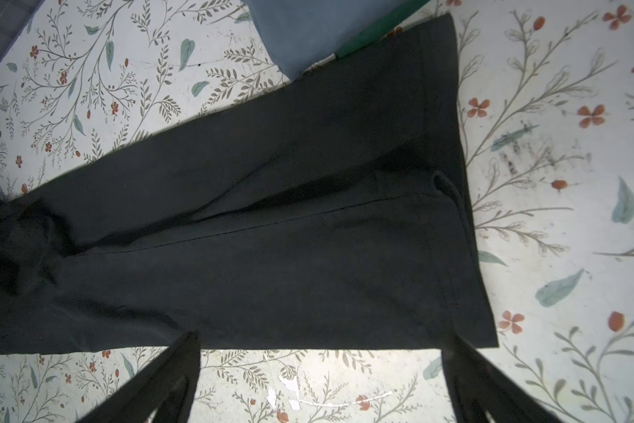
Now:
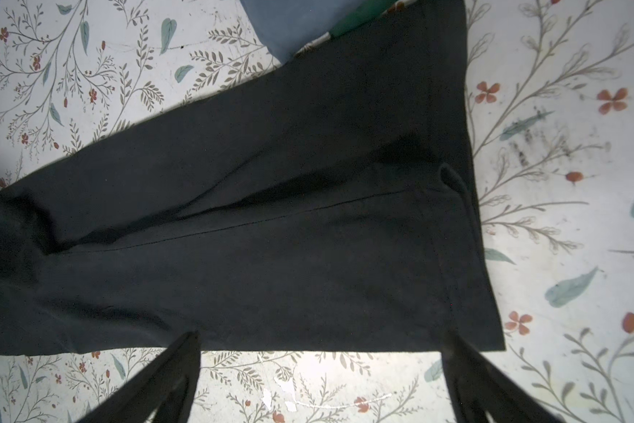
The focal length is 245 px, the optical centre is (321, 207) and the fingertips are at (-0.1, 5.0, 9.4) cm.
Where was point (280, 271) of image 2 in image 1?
[287, 272]
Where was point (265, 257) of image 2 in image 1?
[273, 258]
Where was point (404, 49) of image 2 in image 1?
[402, 68]
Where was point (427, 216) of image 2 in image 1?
[423, 220]
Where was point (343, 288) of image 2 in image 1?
[346, 288]
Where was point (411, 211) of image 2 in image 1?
[409, 215]
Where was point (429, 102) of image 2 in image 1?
[425, 116]
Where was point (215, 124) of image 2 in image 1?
[228, 135]
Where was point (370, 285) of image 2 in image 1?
[371, 285]
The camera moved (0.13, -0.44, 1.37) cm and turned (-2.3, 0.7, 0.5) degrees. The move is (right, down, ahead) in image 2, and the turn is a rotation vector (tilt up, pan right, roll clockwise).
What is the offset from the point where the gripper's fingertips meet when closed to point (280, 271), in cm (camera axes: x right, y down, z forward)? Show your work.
Match in image 1: (287, 272)
Lens distortion: small
Without the rotation = (287, 272) rotated by (2.3, -0.7, -0.5) degrees = (285, 262)
Disparity in y = 262 - 271 = -9 px, too small to triangulate
Depth ≈ 19.7 cm
Right of the camera ≈ -3.3 cm
Down from the camera ≈ 4.9 cm
Offset = (right, down, depth) - fingertips = (-3.3, 4.9, 19.7) - (-0.1, 5.0, 9.4) = (-3.2, -0.1, 10.3) cm
Would closing now pinch that exact spot? no
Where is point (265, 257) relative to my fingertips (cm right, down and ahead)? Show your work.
Match in image 1: (273, 258)
Lens distortion: small
Without the rotation = (273, 258) rotated by (2.3, -0.7, -0.5) degrees = (271, 248)
Disparity in y = 248 - 257 = -9 px, too small to triangulate
Depth ≈ 19.9 cm
Right of the camera ≈ -4.5 cm
Down from the camera ≈ 3.8 cm
Offset = (right, down, depth) - fingertips = (-4.5, 3.8, 19.9) - (-0.1, 5.0, 9.4) = (-4.4, -1.2, 10.5) cm
Would closing now pinch that exact spot? no
